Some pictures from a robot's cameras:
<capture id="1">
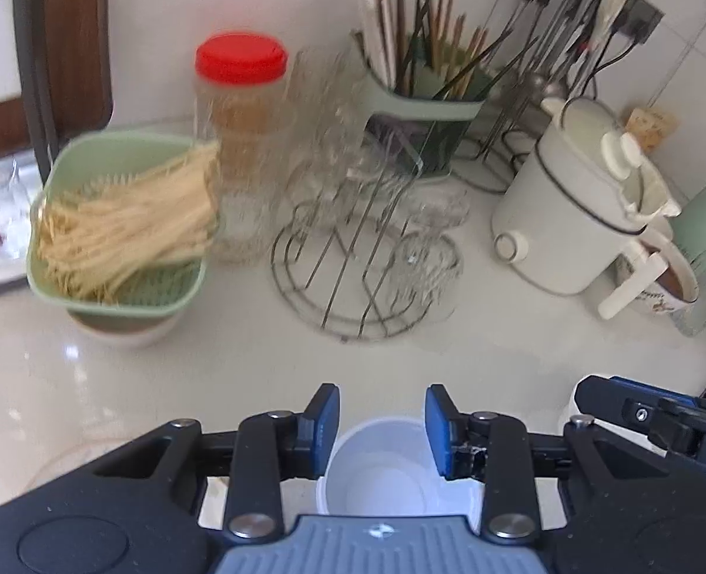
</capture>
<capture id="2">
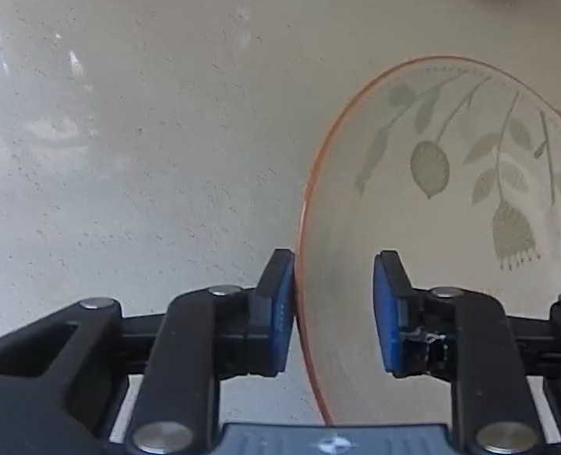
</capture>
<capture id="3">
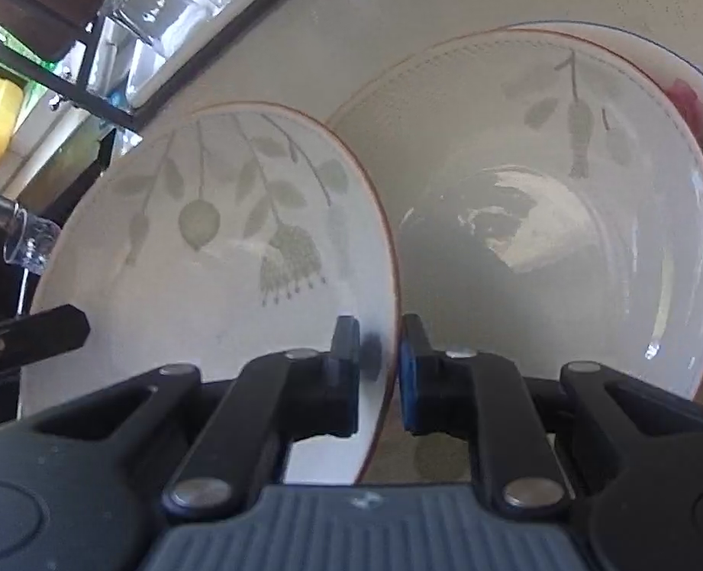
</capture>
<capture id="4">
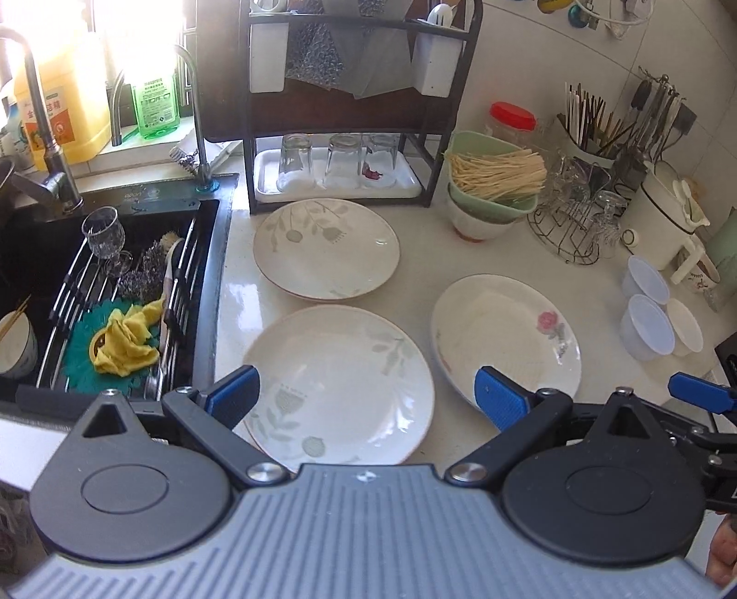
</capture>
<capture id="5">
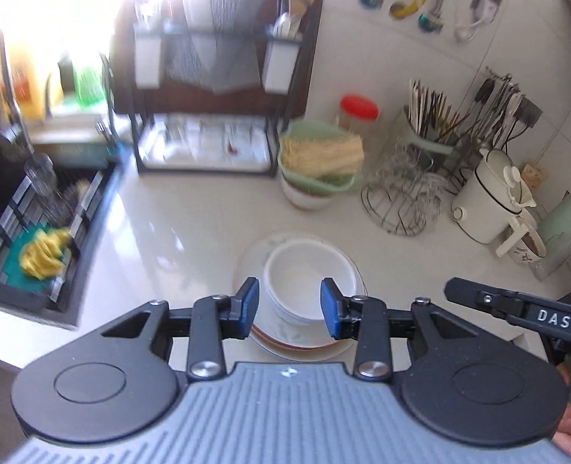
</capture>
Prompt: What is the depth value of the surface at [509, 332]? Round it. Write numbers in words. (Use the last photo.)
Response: nineteen inches

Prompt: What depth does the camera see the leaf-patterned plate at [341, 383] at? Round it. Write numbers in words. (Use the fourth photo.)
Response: fourteen inches

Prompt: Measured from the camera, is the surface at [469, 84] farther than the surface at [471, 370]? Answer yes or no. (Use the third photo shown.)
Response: yes

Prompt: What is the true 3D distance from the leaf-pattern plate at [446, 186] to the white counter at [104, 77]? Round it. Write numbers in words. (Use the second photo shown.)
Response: six inches

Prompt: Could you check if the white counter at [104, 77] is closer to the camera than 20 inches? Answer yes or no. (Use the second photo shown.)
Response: yes

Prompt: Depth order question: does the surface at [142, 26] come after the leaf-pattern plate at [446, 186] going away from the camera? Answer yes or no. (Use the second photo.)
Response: yes

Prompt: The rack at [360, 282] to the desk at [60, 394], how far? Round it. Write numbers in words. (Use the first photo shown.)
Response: twelve inches

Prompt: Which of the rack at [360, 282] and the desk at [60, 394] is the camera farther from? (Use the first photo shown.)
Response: the rack

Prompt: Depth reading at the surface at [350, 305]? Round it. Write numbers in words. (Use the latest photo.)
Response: four inches

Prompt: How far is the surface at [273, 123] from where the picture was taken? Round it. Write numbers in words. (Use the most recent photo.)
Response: twenty-two inches

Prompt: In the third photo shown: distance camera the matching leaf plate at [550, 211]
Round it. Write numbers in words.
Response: eight inches

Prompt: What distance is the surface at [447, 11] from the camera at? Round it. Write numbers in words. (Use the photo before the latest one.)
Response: thirteen inches

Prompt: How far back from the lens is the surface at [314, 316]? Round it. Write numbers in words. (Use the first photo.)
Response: sixteen inches

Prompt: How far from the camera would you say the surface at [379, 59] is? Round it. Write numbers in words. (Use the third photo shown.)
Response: eleven inches

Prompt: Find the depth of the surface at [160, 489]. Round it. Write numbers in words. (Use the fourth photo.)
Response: two inches

